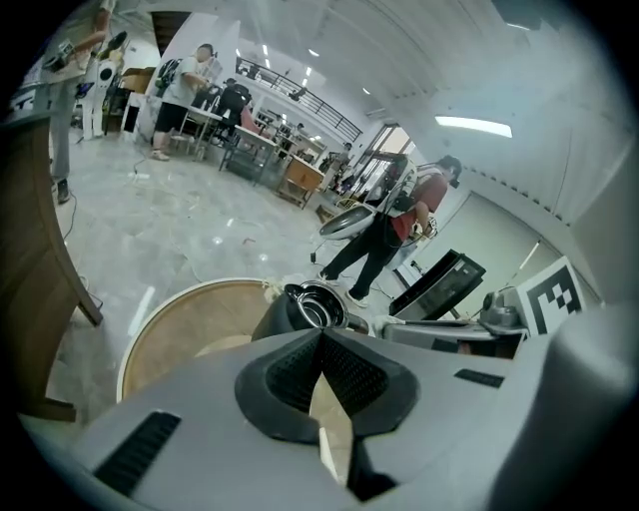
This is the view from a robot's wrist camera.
Report the depth value at the surface at (218, 181).
A) 5ft
B) 4ft
=> A)
Where along the depth axis is the surface at (223, 160), counting from the camera?
A) 6ft
B) 3ft
C) 2ft
=> A)
Let me know the depth of the surface at (225, 146).
A) 7ft
B) 4ft
=> A)
camera to the surface at (439, 275) distance pls
A) 8ft
B) 4ft
=> B)
If you stretched a string from the surface at (218, 181) straight to the surface at (225, 146), how long would it be?
A) 7ft
B) 16ft
C) 33ft
D) 4ft
=> D)
